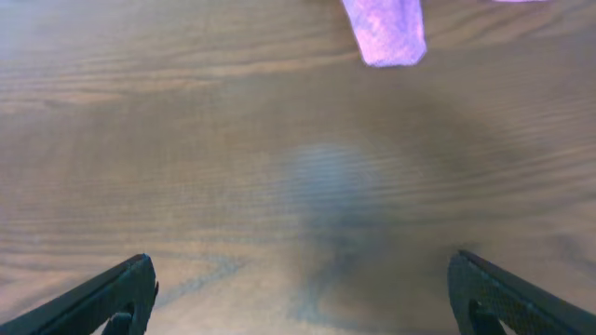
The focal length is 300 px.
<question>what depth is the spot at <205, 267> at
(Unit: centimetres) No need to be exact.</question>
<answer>22 centimeters</answer>
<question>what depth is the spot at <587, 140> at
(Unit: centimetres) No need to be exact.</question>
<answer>22 centimeters</answer>
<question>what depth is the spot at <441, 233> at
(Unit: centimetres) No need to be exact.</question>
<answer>20 centimeters</answer>
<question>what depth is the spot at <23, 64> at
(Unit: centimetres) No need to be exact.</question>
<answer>37 centimeters</answer>
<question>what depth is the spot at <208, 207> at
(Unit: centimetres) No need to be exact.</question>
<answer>24 centimeters</answer>
